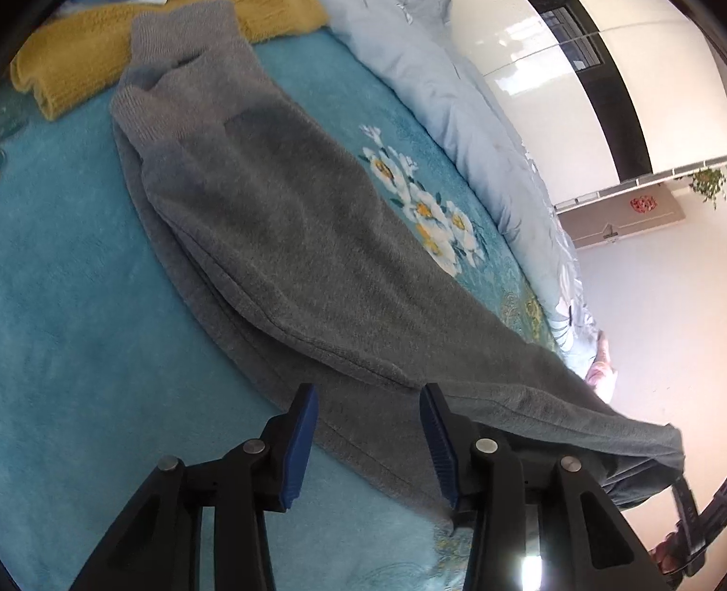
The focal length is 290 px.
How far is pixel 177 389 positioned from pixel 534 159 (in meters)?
2.014

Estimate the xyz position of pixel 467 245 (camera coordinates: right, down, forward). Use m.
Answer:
(0.139, -0.069, 0.373)

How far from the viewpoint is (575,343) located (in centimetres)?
61.6

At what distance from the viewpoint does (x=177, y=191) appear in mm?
126

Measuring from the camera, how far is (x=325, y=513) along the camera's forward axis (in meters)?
0.140

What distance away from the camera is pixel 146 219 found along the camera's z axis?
0.116 m

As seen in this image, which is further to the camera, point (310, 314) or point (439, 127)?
point (439, 127)

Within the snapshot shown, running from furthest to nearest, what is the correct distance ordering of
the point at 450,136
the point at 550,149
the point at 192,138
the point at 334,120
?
the point at 550,149 → the point at 450,136 → the point at 334,120 → the point at 192,138

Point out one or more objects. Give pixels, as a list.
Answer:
- mustard knit garment (104,49)
- teal floral bedspread (72,298)

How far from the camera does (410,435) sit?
0.607ft

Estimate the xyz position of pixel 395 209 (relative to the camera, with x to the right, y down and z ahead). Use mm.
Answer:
(31, -86, 281)

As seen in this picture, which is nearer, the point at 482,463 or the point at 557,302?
the point at 482,463

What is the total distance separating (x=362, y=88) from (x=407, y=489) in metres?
0.429

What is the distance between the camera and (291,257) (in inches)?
6.54

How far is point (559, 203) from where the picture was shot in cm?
164.0

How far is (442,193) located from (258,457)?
37.4 centimetres

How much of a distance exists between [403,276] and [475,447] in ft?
0.525

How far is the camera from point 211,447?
0.374 feet
